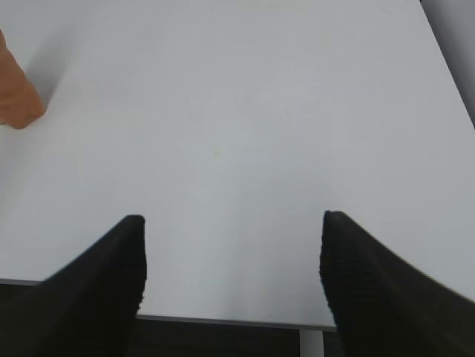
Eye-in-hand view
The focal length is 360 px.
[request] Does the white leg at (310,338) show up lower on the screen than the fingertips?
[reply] yes
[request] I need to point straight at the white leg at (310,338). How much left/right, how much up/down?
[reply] right 71 mm, down 215 mm
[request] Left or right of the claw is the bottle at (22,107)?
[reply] left
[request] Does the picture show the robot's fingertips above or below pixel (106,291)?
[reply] above
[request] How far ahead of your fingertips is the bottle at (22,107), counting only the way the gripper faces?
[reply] 302 mm
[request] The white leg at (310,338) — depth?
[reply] 341 mm
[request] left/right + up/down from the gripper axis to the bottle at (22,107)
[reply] left 230 mm, down 37 mm
